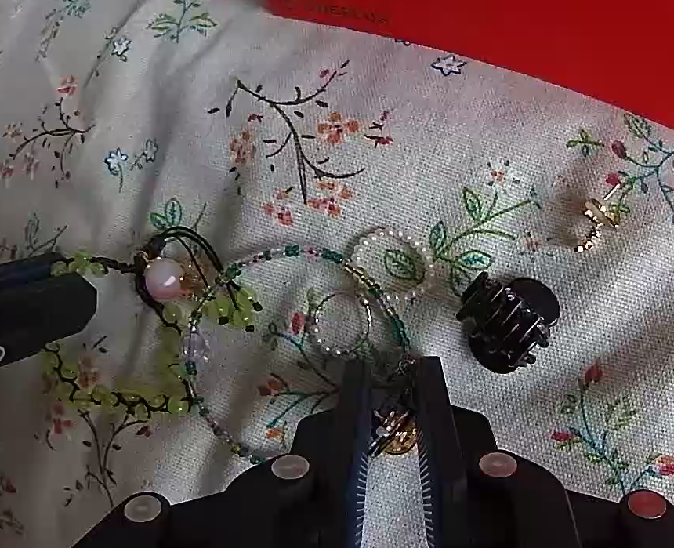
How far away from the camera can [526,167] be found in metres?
0.119

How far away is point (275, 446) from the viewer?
0.122m

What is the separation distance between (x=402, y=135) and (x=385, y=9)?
1.54 inches

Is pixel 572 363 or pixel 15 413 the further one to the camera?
pixel 15 413

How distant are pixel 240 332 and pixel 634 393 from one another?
0.105 m

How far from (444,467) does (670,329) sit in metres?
0.071

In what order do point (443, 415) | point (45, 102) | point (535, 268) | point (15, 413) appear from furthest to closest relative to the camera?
1. point (45, 102)
2. point (15, 413)
3. point (535, 268)
4. point (443, 415)

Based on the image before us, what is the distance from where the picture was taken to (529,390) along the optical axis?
11.1 centimetres

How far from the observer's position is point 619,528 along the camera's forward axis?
0.196 ft

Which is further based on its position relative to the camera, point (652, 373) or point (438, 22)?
point (438, 22)

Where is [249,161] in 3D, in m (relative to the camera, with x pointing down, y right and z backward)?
(-0.033, -0.026, -0.139)

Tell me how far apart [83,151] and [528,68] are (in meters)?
0.153

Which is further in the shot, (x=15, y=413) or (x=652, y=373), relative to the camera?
(x=15, y=413)

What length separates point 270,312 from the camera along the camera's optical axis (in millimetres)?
131

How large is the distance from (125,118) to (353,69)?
0.083 meters

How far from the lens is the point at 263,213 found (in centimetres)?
13.5

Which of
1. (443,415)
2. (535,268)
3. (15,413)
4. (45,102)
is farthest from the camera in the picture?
(45,102)

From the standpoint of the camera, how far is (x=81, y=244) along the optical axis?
0.152 meters

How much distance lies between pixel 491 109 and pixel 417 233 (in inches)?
1.64

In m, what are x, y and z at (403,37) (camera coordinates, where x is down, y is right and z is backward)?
(-0.073, 0.019, -0.135)

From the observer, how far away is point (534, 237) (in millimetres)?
115

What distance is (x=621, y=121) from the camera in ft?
0.374

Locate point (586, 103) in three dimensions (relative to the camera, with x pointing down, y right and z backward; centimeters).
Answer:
(-4.8, 7.0, -11.7)
